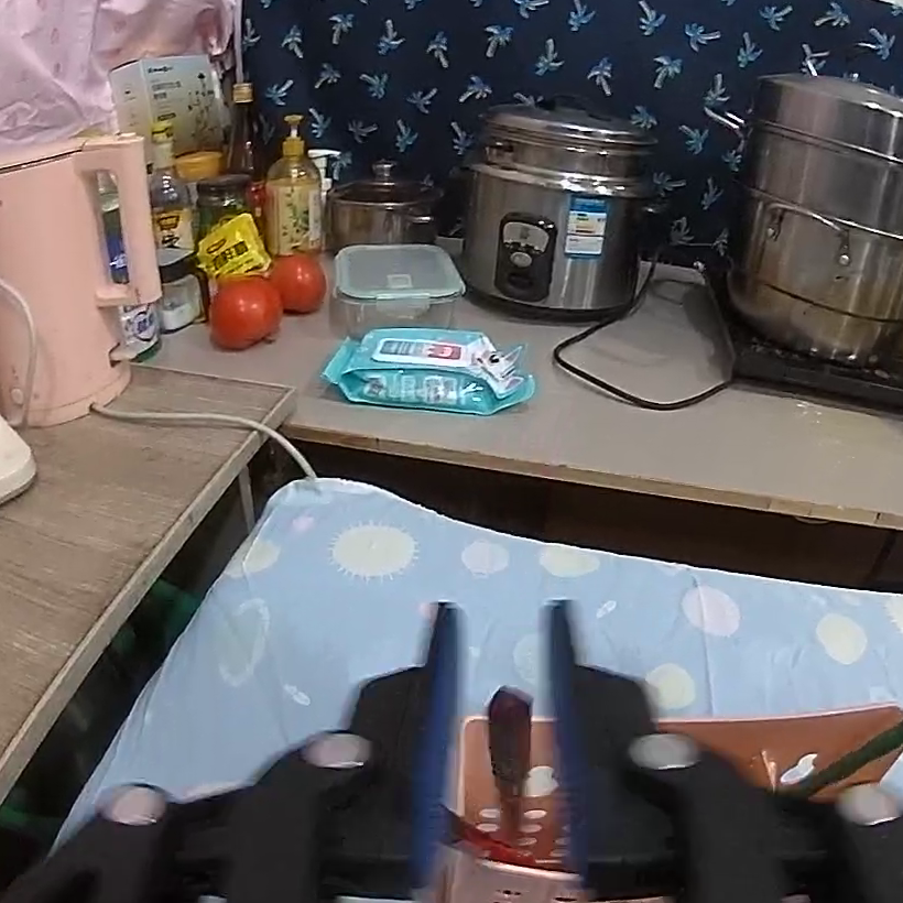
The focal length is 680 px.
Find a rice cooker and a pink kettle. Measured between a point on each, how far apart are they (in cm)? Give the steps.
Rice cooker: at (557, 208), depth ≈ 77.3 cm
Pink kettle: at (32, 214), depth ≈ 43.6 cm
Gap across the image ≈ 46.2 cm
Depth gap = 77.3 - 43.6 = 33.7 cm
Straight-line distance = √(gap across the image² + depth gap²) = √(46.2² + 33.7²) = 57.2 cm
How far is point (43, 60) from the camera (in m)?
0.57
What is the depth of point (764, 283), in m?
0.75
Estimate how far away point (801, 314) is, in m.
0.73
